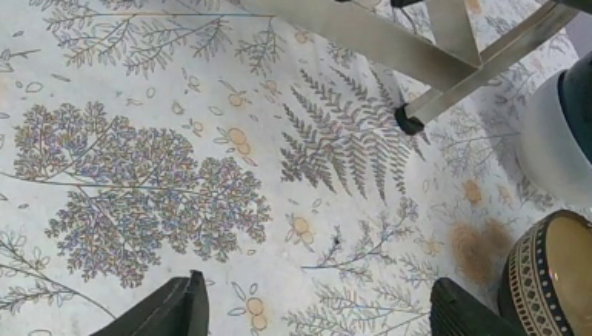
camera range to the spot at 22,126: 290 mm.
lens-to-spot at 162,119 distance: 339 mm.
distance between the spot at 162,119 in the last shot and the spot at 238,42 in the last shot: 88 mm.
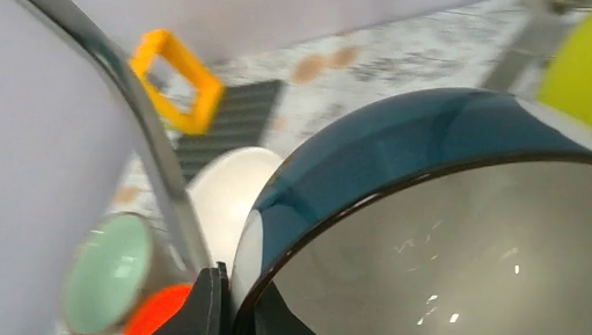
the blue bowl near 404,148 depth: 103 mm.
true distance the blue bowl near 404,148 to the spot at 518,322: 96 mm.
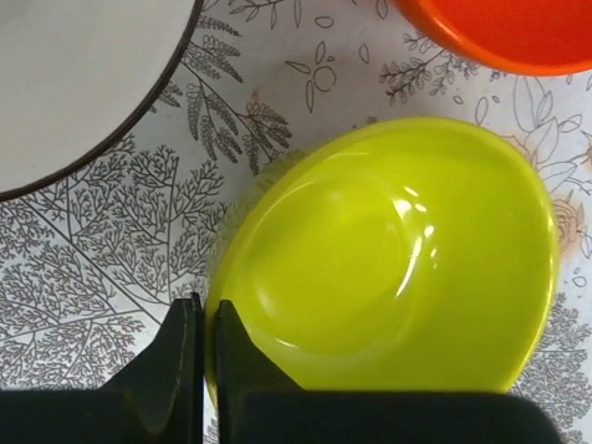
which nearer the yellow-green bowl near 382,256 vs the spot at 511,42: The spot at 511,42.
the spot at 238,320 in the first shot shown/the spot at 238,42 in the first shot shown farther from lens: The spot at 238,42 in the first shot shown.
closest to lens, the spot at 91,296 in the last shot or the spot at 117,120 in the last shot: The spot at 117,120 in the last shot.
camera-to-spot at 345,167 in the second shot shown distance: 106 mm.
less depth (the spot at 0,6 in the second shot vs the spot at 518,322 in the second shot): The spot at 518,322 in the second shot.
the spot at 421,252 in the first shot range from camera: 424 mm.
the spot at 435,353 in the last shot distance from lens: 193 mm.
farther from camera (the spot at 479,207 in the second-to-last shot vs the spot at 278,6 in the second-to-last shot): The spot at 278,6 in the second-to-last shot.
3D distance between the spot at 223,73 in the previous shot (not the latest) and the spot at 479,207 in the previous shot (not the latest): 482 mm.
